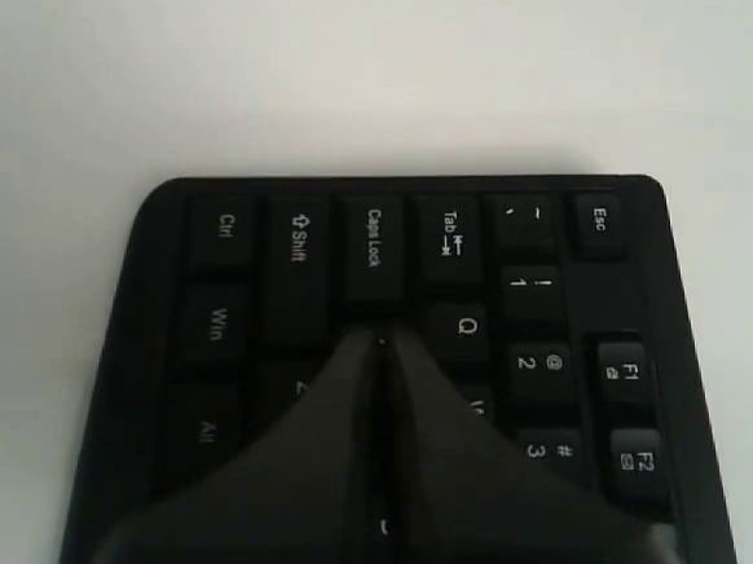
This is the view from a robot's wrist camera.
Query: Looking at this frame, should the TCP go left to align with the keyboard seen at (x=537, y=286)?
Result: nope
Query: After a 77 mm push forward along its pointing axis, is the end effector still shy of the keyboard?
Result: nope
